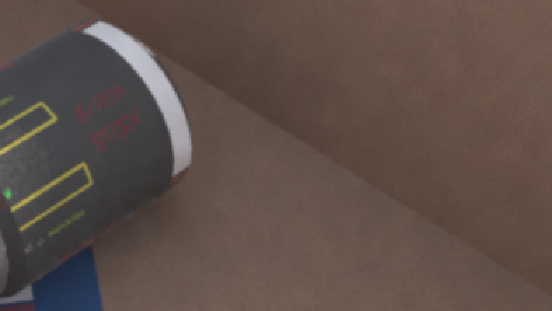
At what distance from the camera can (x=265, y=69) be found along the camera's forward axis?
809 mm

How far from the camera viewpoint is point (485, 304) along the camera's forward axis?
0.742m

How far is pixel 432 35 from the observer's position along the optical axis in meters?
0.718

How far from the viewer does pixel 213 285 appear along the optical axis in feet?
2.446

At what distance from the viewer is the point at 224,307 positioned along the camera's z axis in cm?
73.6

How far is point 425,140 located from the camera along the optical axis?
2.474ft

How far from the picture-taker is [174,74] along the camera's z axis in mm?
850
